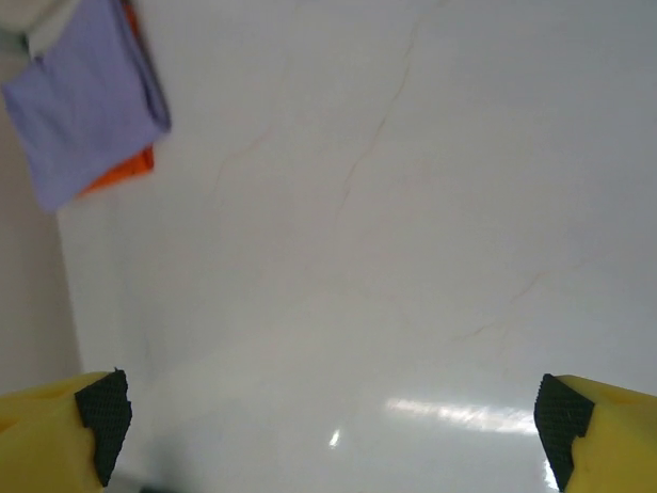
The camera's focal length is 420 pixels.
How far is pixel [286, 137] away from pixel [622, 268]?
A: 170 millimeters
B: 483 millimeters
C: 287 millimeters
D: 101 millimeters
C

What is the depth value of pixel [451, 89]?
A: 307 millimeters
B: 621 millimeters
A

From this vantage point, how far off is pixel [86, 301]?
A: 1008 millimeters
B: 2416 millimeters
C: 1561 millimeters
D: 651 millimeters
D

